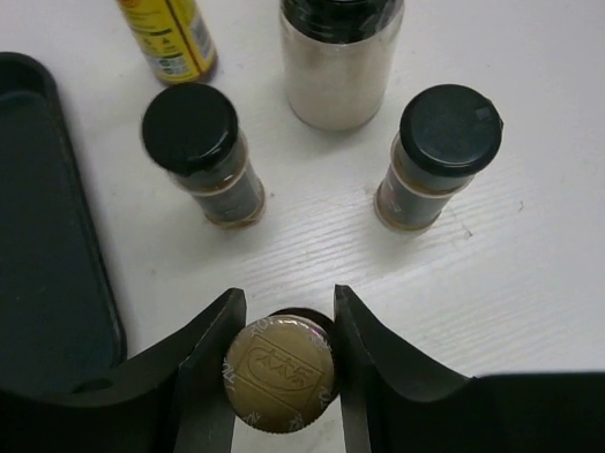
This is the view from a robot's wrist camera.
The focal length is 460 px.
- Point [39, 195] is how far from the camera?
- 0.294 m
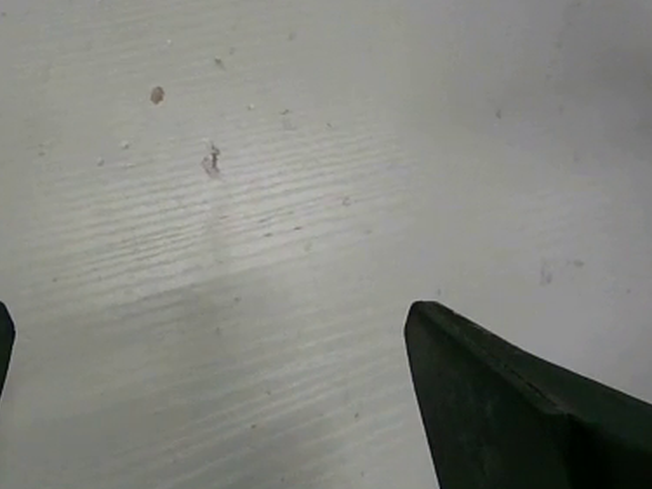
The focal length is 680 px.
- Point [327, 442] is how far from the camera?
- 0.201 m
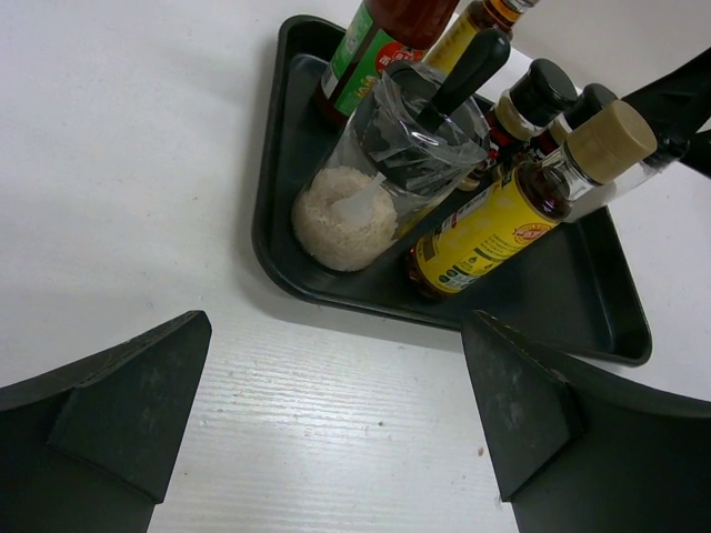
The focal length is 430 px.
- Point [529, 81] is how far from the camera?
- 0.285 m
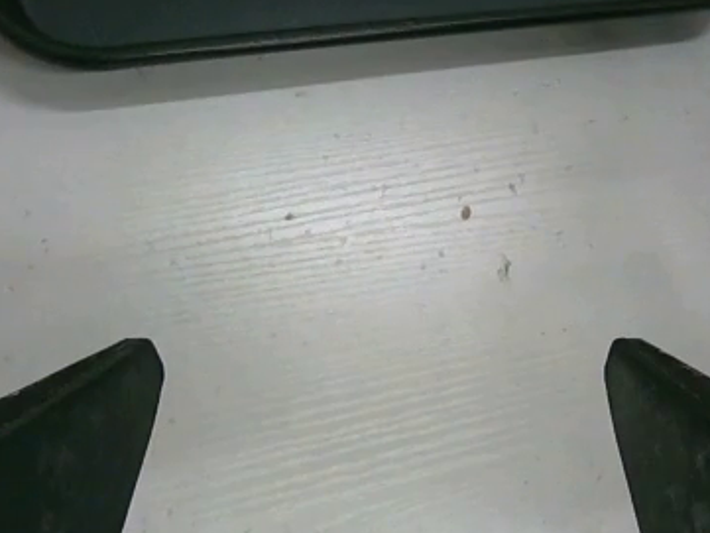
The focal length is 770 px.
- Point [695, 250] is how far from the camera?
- 0.331 m
